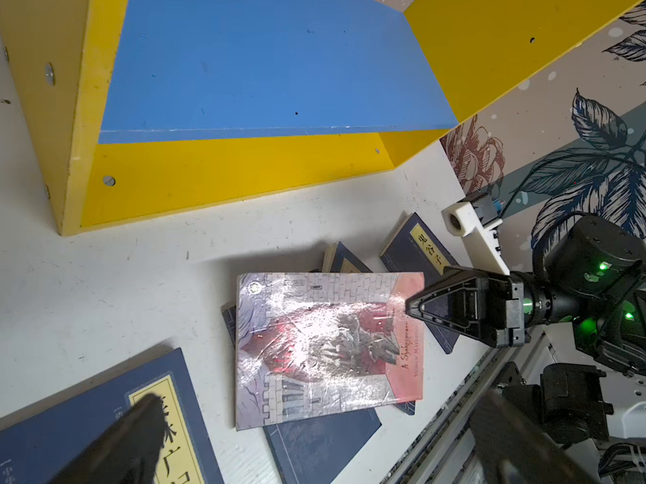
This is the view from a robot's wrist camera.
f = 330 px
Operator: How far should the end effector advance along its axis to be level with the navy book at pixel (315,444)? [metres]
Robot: About 0.135 m, forward only.
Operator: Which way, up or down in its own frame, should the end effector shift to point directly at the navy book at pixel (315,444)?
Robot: Go down.
